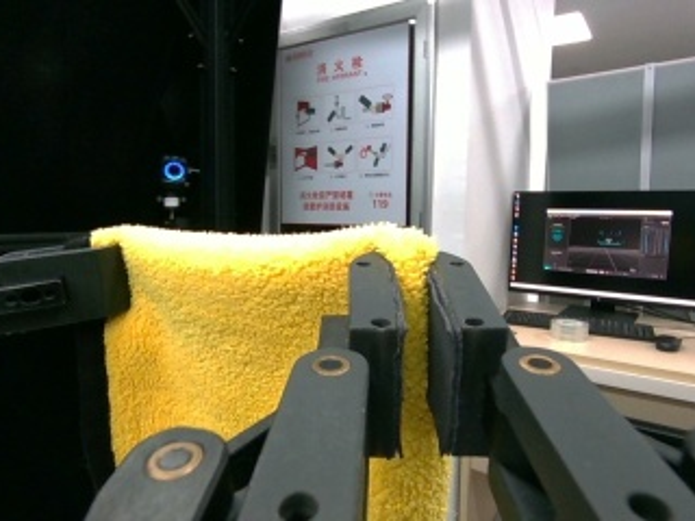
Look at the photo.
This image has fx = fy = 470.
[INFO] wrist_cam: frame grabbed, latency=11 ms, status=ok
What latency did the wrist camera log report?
The log reported a latency of 11 ms.
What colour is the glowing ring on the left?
Blue
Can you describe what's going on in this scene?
Dark gripper fingers are at a fluffy yellow towel, with another dark gripper-like part at the towel's far left edge. Behind it are a black area with a glowing blue ring, a fire hydrant instruction sign on the wall, and a desk on the right with a monitor, keyboard and mouse.
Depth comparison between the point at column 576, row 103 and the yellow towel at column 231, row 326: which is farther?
The point at column 576, row 103
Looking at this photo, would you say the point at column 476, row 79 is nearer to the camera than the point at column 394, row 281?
No
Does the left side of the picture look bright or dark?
Very dark, nearly black
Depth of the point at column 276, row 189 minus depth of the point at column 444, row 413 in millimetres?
Around 1621 millimeters
